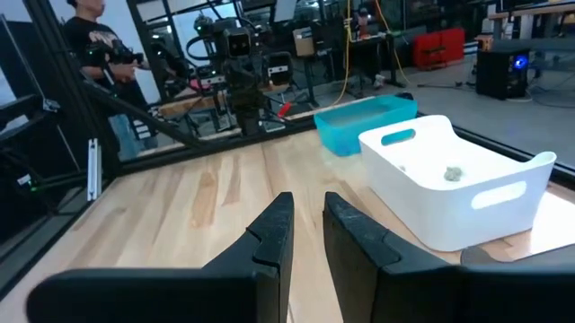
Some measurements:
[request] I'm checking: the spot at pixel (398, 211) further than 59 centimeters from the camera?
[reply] no
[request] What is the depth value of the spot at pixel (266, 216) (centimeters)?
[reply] 8 centimeters
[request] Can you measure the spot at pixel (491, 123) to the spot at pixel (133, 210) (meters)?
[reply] 2.46 meters
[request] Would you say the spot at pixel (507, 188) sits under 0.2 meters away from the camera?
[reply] no
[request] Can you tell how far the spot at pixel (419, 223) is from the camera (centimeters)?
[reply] 31 centimeters
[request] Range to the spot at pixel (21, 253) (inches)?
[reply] 18 inches
